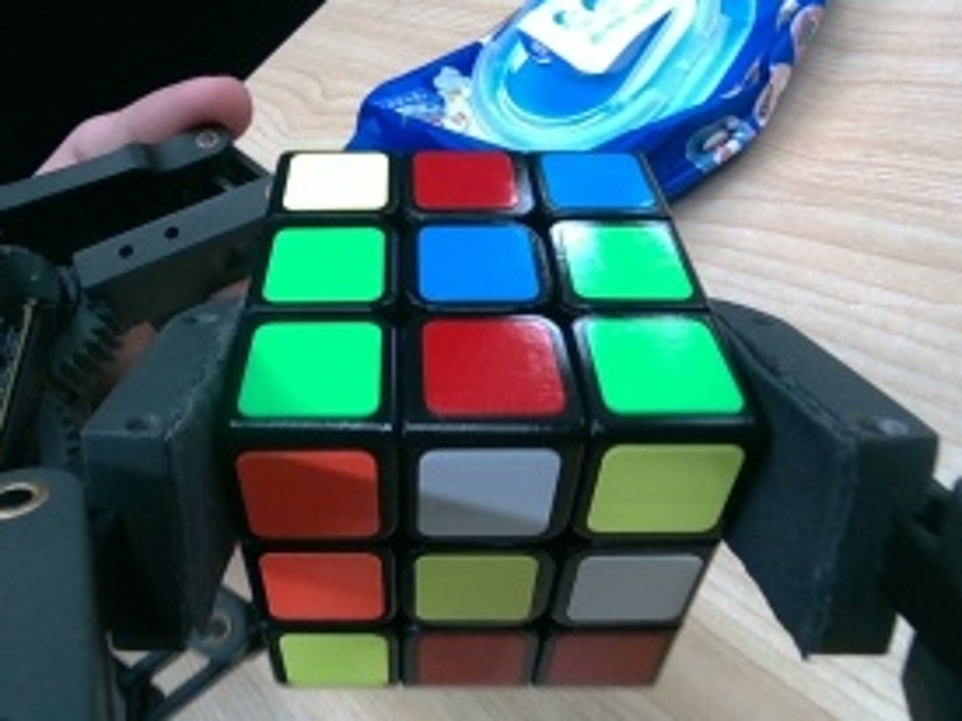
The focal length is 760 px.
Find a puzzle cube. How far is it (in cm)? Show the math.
Location: (491, 411)
Endpoints: (225, 418), (753, 418)
Span in the image = 753 - 225 = 528 px
Real span ≈ 5.4 cm
Depth = focal length * real span / span in the image = 760 * 5.4 / 528 = 7.8 cm
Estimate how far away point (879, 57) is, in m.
0.244
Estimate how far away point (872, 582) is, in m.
0.071
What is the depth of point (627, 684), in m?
0.105
